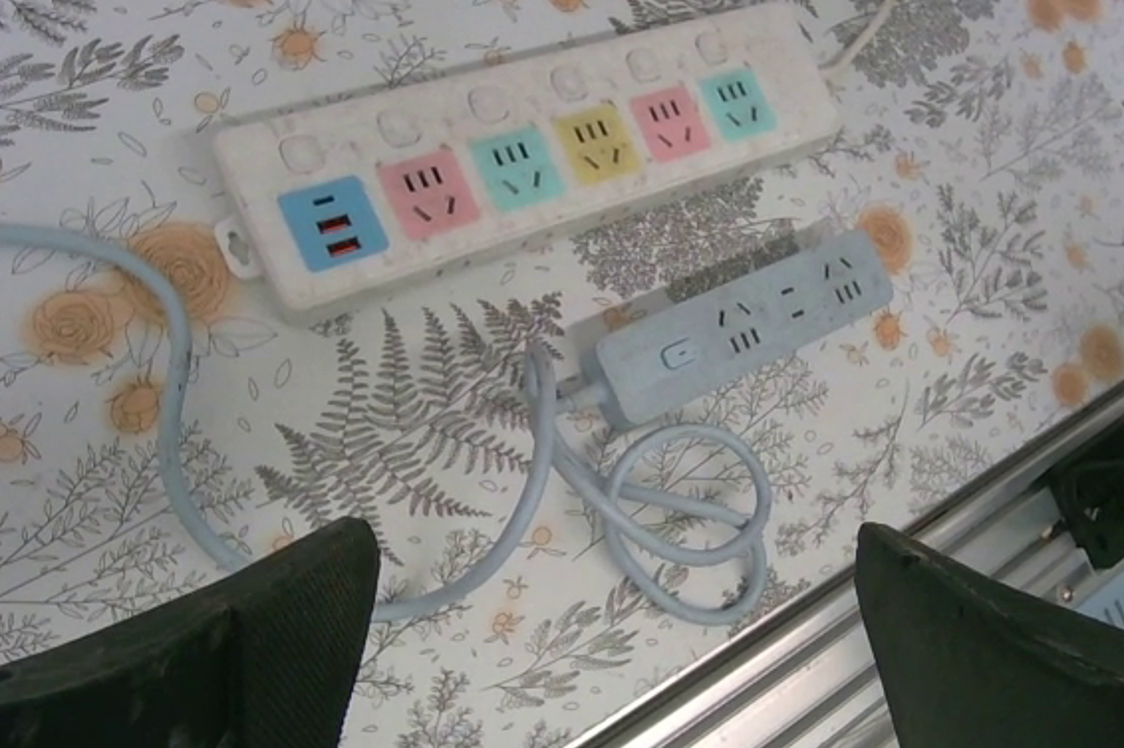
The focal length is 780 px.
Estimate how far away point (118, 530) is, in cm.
29.7
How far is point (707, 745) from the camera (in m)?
0.372
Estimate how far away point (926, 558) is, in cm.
11.8
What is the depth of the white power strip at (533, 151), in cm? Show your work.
Physical size: about 8.0 cm
Edge pixels: (504, 65), (561, 234)
Size in pixels = sqrt((561 - 504)^2 + (234 - 65)^2) = 178 px
Depth = focal length * physical size / size in pixels = 780 * 8.0 / 178 = 35.1 cm
